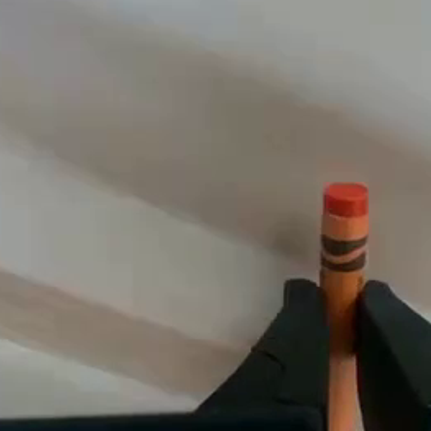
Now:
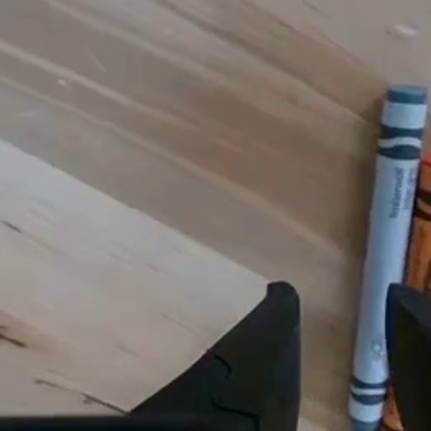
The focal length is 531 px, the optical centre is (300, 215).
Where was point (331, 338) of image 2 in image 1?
out of view
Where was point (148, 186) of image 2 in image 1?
out of view
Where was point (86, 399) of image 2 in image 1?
out of view
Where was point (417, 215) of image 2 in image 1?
moved
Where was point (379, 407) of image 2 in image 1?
out of view
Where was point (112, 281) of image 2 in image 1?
out of view
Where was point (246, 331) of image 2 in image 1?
on the gripper
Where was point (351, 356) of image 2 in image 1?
out of view
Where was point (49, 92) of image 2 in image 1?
out of view
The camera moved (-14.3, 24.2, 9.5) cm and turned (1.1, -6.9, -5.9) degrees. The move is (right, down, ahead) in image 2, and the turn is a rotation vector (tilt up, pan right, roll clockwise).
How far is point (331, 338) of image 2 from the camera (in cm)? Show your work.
Match in image 1: out of view, so can't triangulate
Depth by eye ~ 13.2 cm
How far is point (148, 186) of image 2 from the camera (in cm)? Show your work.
Match in image 1: out of view, so can't triangulate
Depth by eye ~ 12.2 cm
